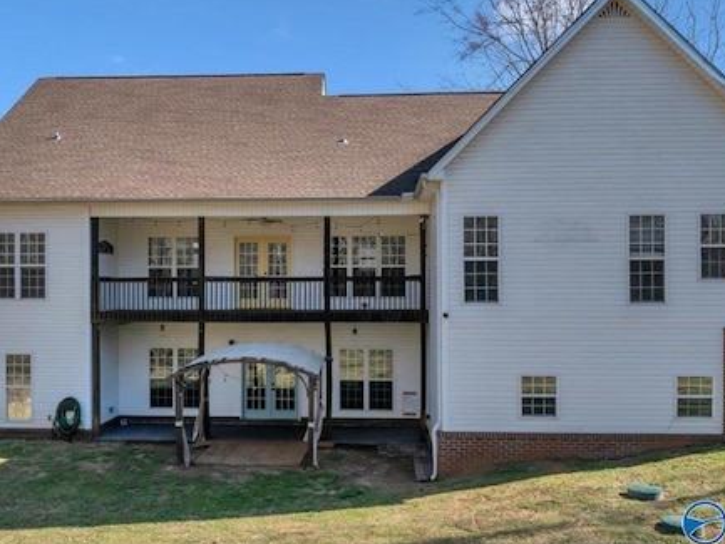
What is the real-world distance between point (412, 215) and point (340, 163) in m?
2.40

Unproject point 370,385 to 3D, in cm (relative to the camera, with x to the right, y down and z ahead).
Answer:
(21, 316, 1704)

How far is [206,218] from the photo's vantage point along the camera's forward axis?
16263 mm

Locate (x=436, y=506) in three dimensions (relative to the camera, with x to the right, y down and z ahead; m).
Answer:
(1.24, 4.01, 10.59)

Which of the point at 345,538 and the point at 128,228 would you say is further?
the point at 128,228

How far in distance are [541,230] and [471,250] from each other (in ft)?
4.84

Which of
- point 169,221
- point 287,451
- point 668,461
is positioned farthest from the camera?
point 169,221

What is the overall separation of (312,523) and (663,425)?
7580mm

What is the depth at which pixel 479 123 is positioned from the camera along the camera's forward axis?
12.4 m

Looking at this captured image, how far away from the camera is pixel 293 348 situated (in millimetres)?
15425

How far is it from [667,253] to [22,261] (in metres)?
15.2

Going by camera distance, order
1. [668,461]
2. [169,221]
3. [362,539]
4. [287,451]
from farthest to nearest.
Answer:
[169,221]
[287,451]
[668,461]
[362,539]

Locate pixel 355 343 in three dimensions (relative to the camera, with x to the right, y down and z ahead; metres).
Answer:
(-0.21, 2.01, 17.06)

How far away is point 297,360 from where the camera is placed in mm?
14166

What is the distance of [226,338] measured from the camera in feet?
56.4

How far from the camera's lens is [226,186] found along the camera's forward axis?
15.3 m

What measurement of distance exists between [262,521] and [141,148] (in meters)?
11.2

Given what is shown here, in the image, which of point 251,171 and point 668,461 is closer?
point 668,461

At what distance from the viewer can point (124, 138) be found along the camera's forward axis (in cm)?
1714

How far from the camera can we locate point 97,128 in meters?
17.6

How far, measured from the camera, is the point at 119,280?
15.9 m

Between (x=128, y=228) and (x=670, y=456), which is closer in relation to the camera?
(x=670, y=456)

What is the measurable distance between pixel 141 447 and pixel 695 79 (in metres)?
14.8
